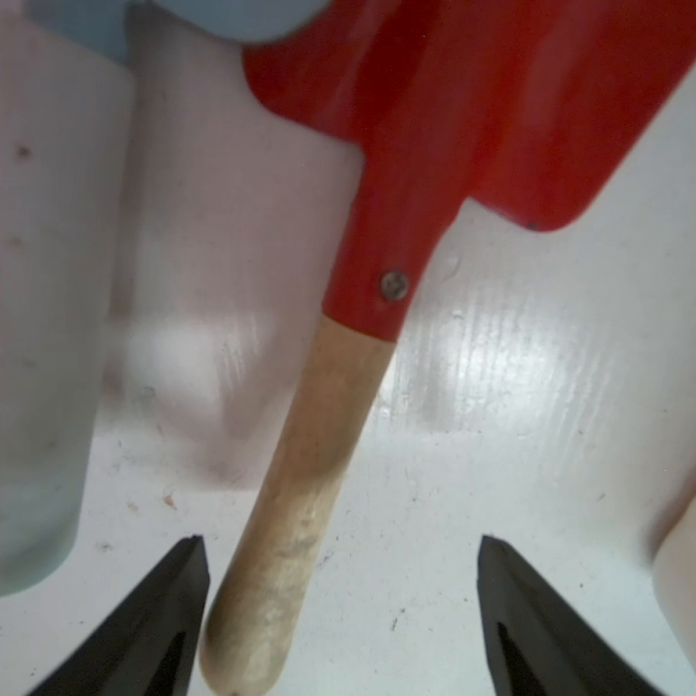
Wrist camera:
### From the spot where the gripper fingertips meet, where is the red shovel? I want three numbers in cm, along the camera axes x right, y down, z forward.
2.3, -8.8, -2.9

